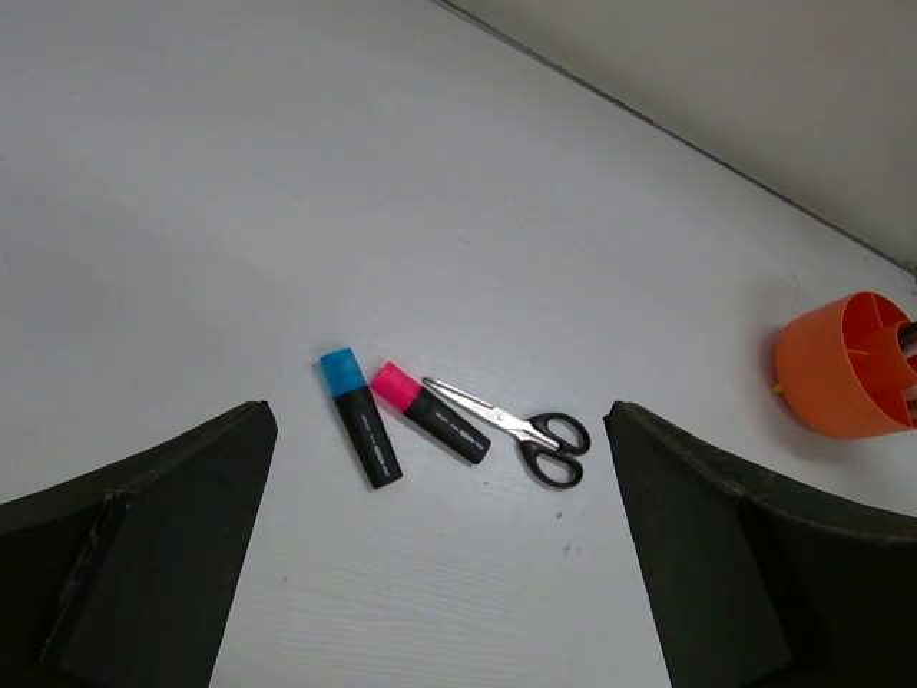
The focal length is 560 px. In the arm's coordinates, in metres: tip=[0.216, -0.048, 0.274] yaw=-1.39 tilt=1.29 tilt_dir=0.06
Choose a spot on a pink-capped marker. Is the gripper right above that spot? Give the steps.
Pink-capped marker: at (409, 397)
Spot straight below the gripper: (301, 512)
Gap right in the image ≈ 0.068 m
Gap up in the image ≈ 0.085 m
Image right, in the arm's axes = (cos(yaw), sin(yaw)) = (cos(-1.39), sin(-1.39)) = (0.180, -0.984)
Image up, in the arm's axes = (-sin(yaw), cos(yaw)) = (0.984, 0.180)
Move = gap right * image right + gap up * image up = 0.068 * (0.180, -0.984) + 0.085 * (0.984, 0.180) = (0.096, -0.052) m
Goal = tip + move = (0.216, -0.048) + (0.096, -0.052) = (0.312, -0.100) m
Length of the move = sqrt(0.096^2 + (-0.052)^2) = 0.109 m
Lined up (within 0.02 m)? 0.109 >= 0.02, so no
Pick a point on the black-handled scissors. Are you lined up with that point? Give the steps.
Black-handled scissors: at (533, 433)
Spot straight below the gripper: (301, 512)
Gap right in the image ≈ 0.183 m
Gap up in the image ≈ 0.070 m
Image right, in the arm's axes = (cos(yaw), sin(yaw)) = (cos(-1.39), sin(-1.39)) = (0.180, -0.984)
Image up, in the arm's axes = (-sin(yaw), cos(yaw)) = (0.984, 0.180)
Move = gap right * image right + gap up * image up = 0.183 * (0.180, -0.984) + 0.070 * (0.984, 0.180) = (0.102, -0.167) m
Goal = tip + move = (0.216, -0.048) + (0.102, -0.167) = (0.318, -0.215) m
Length of the move = sqrt(0.102^2 + (-0.167)^2) = 0.196 m
Lined up (within 0.02 m)? 0.196 >= 0.02, so no
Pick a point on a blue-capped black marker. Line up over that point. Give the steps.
Blue-capped black marker: at (341, 371)
Spot straight below the gripper: (301, 512)
Gap right in the image ≈ 0.017 m
Gap up in the image ≈ 0.098 m
Image right, in the arm's axes = (cos(yaw), sin(yaw)) = (cos(-1.39), sin(-1.39)) = (0.180, -0.984)
Image up, in the arm's axes = (-sin(yaw), cos(yaw)) = (0.984, 0.180)
Move = gap right * image right + gap up * image up = 0.017 * (0.180, -0.984) + 0.098 * (0.984, 0.180) = (0.099, 0.001) m
Goal = tip + move = (0.216, -0.048) + (0.099, 0.001) = (0.315, -0.047) m
Length of the move = sqrt(0.099^2 + 0.001^2) = 0.099 m
Lined up before moving (within 0.02 m)? 0.099 >= 0.02, so no
